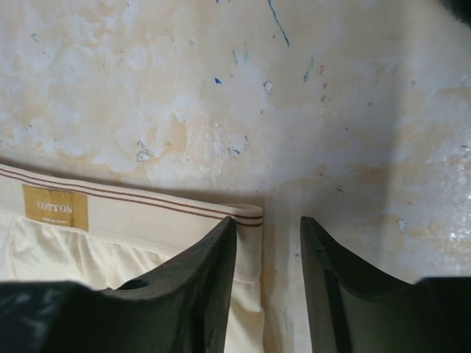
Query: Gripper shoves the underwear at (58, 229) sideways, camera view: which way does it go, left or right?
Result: left
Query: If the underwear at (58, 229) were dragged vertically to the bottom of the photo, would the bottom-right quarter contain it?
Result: no
